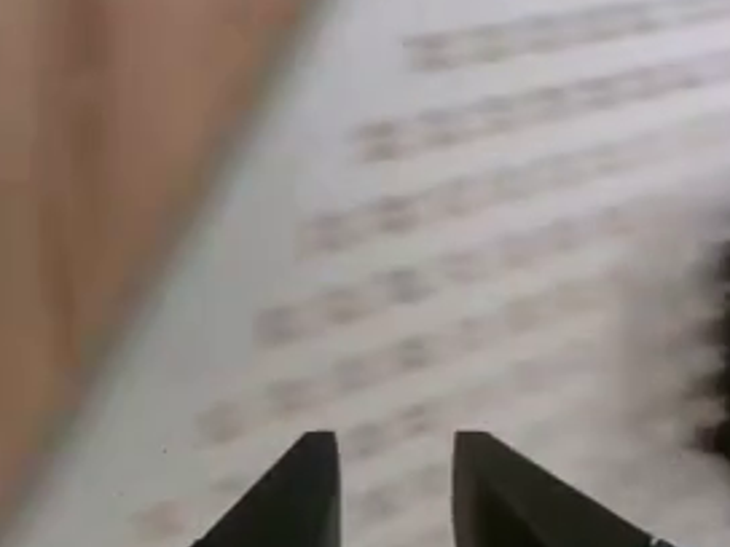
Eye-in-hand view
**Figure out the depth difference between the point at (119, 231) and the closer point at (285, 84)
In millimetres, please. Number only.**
144

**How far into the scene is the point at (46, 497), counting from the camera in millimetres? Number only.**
113

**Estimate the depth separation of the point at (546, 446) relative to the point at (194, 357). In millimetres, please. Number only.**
36

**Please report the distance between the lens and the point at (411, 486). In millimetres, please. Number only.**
143

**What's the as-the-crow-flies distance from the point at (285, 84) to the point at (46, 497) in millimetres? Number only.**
65

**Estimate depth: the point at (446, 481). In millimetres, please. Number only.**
147

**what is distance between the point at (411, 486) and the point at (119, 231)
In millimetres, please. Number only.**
159

